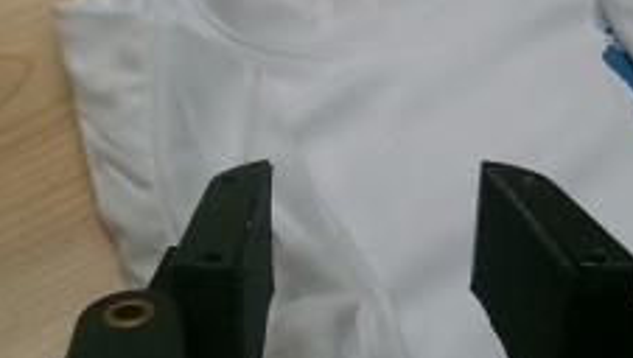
(1) Tell me the distance from the camera to the surface at (337,46). In inches, please.
Solution: 7.0
(2) Now find how far the surface at (415,155) is from the surface at (463,172). In inches, please.
Solution: 0.6
(3) depth of the surface at (415,155)
In inches, please.
Solution: 6.6
